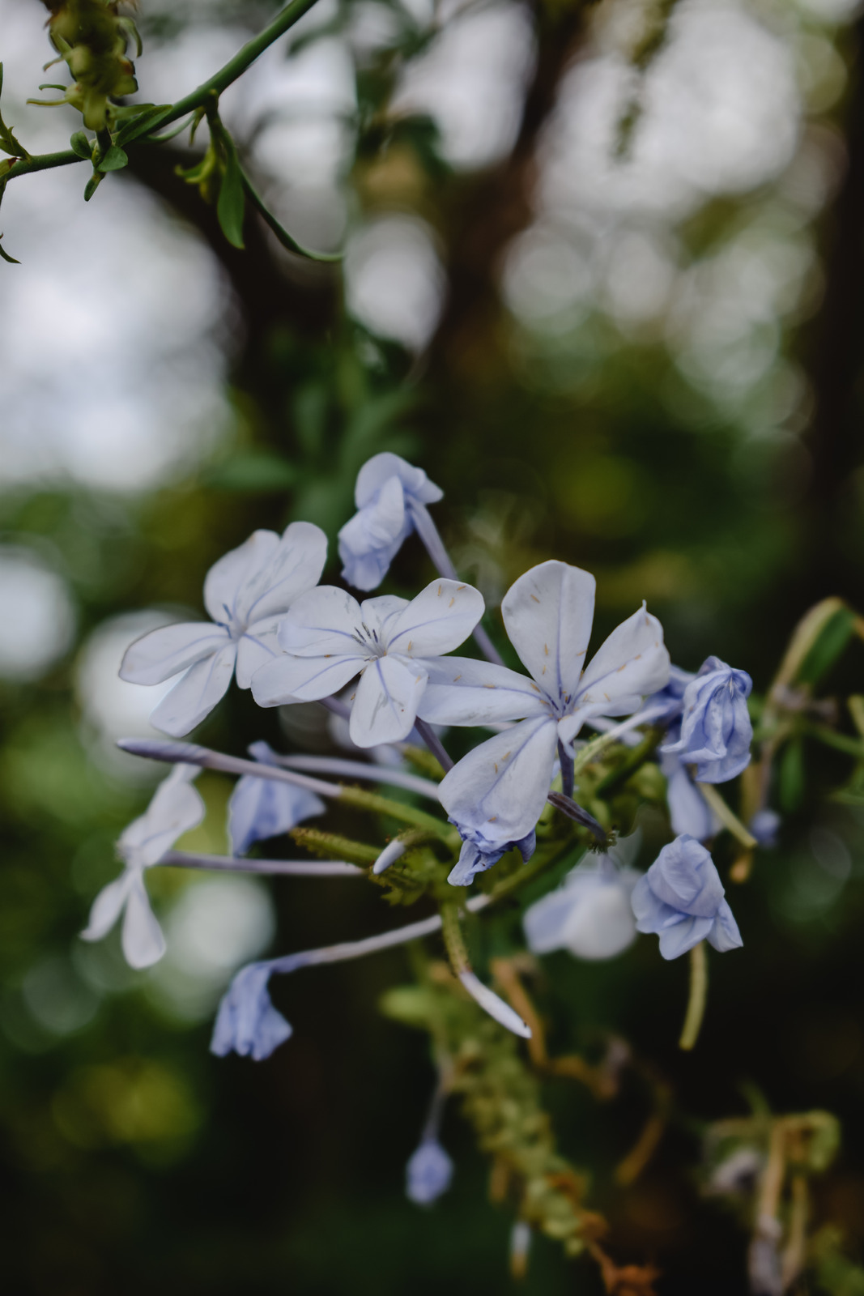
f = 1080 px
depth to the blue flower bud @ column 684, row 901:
0.098 meters.
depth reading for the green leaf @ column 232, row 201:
0.113 meters.
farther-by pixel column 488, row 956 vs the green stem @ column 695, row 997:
0.024 meters.
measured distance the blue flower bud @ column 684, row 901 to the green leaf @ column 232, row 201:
0.084 meters.
